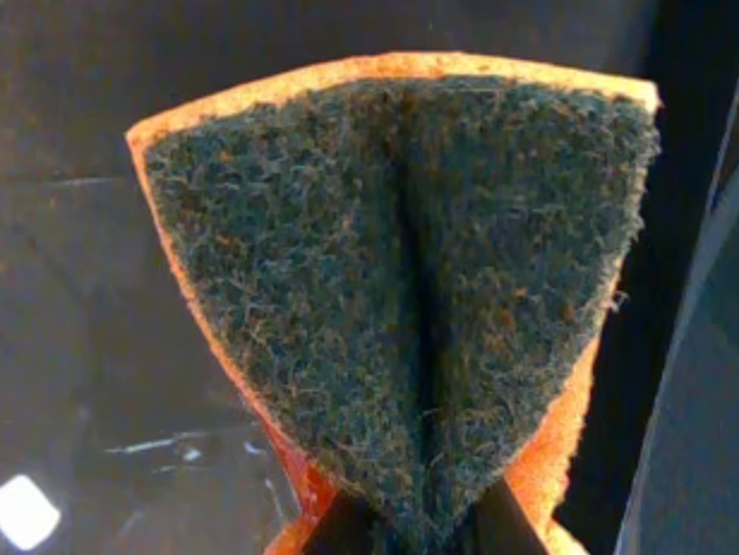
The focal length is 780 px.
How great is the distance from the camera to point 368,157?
0.229ft

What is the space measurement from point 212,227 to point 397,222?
0.017 metres

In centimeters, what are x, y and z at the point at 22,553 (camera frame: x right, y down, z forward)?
(-7.3, 5.8, 17.5)

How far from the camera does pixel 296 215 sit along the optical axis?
2.68 inches

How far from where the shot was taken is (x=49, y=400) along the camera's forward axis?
172 millimetres

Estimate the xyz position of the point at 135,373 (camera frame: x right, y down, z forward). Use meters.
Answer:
(-0.050, 0.021, 0.175)

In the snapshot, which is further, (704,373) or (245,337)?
(704,373)

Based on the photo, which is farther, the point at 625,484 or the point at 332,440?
the point at 625,484

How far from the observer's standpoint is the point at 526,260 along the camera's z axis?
70 mm

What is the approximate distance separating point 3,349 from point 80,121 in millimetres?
50

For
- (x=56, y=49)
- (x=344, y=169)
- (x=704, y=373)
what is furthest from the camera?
(x=704, y=373)

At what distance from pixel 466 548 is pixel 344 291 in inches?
1.06

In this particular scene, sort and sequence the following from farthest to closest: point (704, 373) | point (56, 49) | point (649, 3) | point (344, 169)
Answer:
point (704, 373) > point (649, 3) > point (56, 49) > point (344, 169)

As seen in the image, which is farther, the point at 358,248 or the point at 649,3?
the point at 649,3

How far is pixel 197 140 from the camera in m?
0.066

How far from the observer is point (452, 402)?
0.244 ft

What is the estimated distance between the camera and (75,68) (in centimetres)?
16.3

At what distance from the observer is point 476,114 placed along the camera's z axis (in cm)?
6.7

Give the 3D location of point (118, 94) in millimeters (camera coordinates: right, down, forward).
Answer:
(-53, -39, 166)

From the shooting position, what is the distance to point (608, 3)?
184 millimetres

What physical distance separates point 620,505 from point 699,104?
88 millimetres

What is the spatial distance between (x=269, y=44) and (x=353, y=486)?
0.121 m

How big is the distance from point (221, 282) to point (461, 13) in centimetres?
13.0
